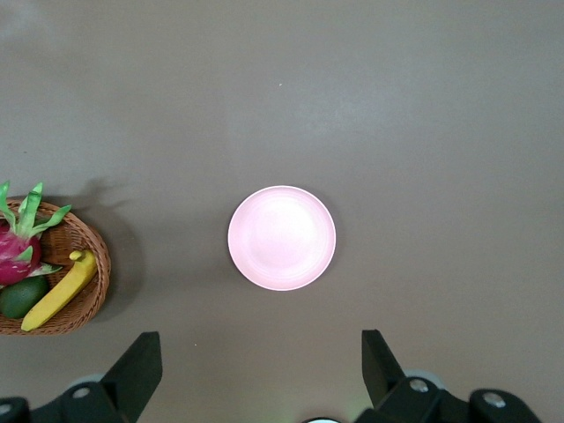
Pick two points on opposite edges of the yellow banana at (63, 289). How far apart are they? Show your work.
Real size ~ 16.9 cm
Edges: (36, 328), (92, 251)
Size in pixels = sqrt((92 - 36)**2 + (328 - 251)**2) = 95 px
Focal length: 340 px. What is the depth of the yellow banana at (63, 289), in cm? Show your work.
Distance = focal length * real size / size in pixels = 340 * 16.9 / 95 = 60.5 cm
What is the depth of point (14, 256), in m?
0.549
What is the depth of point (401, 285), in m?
0.662
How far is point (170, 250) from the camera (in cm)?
65.2
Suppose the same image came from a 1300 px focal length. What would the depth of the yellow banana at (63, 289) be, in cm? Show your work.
Distance = focal length * real size / size in pixels = 1300 * 16.9 / 95 = 231.3 cm
